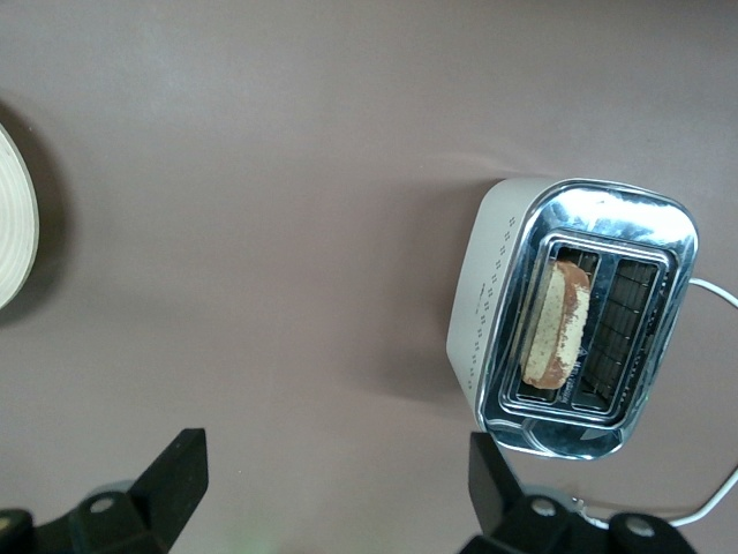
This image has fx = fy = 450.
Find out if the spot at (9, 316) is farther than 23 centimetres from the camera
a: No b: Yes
b: Yes
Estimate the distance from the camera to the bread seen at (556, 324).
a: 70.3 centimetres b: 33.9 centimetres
b: 33.9 centimetres
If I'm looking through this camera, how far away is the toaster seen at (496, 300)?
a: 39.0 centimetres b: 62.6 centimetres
a: 39.0 centimetres
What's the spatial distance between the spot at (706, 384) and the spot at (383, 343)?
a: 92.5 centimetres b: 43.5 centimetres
b: 43.5 centimetres
